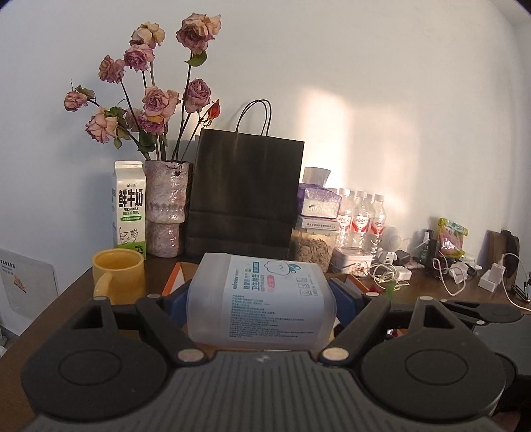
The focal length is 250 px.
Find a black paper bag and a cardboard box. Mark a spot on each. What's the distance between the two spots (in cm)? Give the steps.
Black paper bag: pixel (246, 196), depth ≈ 58.0 cm
Cardboard box: pixel (174, 277), depth ≈ 35.8 cm
Gap in the image plane ≈ 17.4 cm
Depth gap = 58.0 - 35.8 = 22.2 cm
Distance = √(gap in the image plane² + depth gap²) = √(17.4² + 22.2²) = 28.2 cm
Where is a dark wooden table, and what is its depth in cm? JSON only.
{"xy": [60, 306], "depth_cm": 29.5}
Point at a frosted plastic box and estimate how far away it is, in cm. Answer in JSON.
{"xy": [261, 301], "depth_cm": 11.9}
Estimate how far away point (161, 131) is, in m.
0.466
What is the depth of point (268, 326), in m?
0.119
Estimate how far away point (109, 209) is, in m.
0.642
